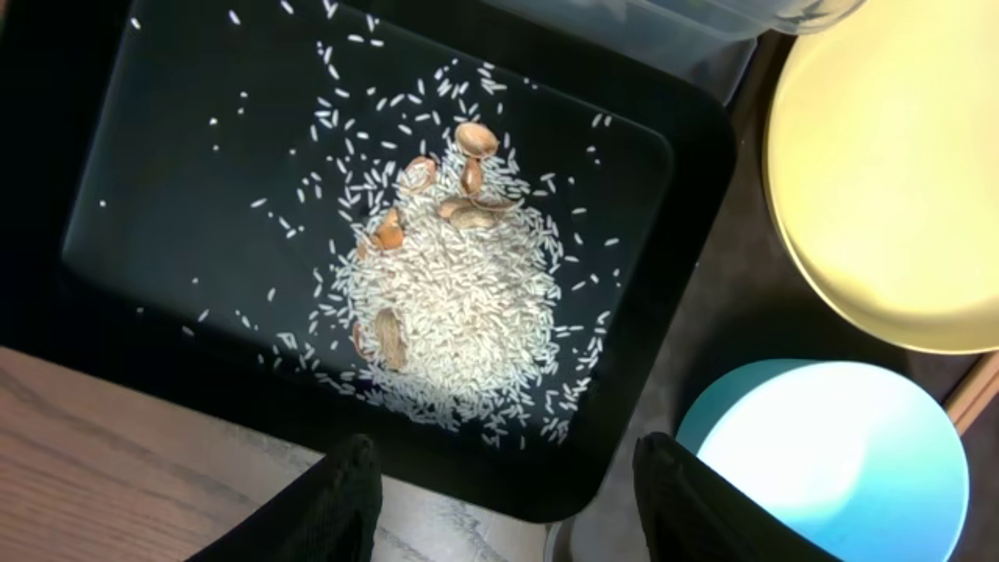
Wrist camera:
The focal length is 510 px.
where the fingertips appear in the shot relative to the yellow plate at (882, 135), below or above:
below
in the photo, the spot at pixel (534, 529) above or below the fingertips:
below
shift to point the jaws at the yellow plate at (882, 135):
right 177 mm; up 31 mm
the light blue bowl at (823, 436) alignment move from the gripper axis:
right 159 mm; down 105 mm
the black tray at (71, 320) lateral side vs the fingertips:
left
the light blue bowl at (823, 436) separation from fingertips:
225 mm
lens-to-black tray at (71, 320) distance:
223 mm
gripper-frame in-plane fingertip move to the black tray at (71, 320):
left 192 mm; down 41 mm
